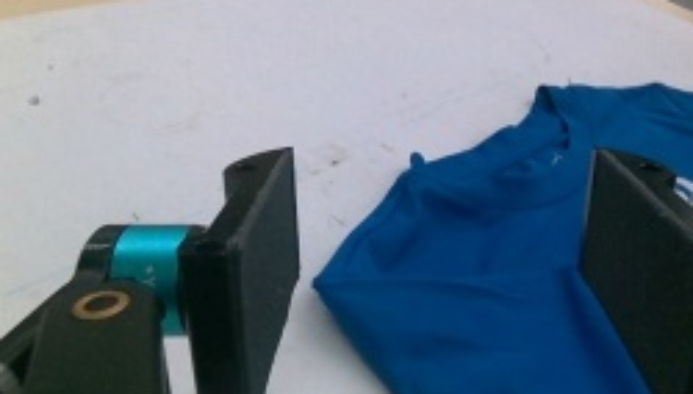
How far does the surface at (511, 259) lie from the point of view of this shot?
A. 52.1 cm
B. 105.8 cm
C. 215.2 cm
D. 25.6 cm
D
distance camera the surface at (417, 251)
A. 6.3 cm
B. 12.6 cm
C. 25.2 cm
C
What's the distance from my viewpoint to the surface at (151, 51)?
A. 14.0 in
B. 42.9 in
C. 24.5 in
A
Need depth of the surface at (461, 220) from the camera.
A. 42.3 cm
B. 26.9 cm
B
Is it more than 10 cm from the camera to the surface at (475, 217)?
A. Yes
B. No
A
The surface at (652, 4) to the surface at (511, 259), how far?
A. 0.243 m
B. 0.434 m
B
